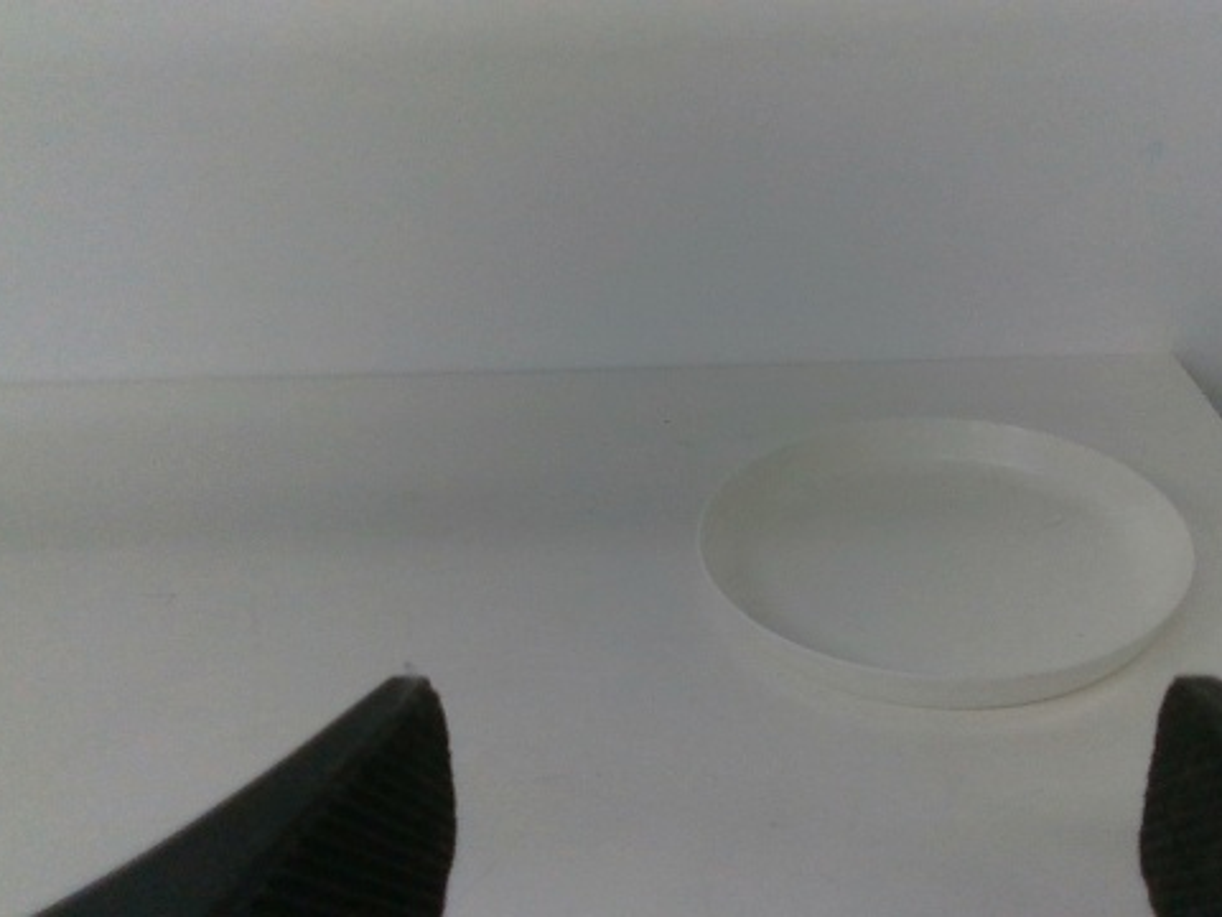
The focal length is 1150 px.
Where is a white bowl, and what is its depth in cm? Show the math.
Pixel: (948, 556)
Endpoints: (703, 564), (1195, 564)
Apparent size = 1195 - 703 = 492 px
Physical size ≈ 18.4 cm
Depth = focal length * physical size / apparent size = 1150 * 18.4 / 492 = 43.0 cm
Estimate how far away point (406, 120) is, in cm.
59.3
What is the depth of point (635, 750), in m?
0.373
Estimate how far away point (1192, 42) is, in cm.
56.1
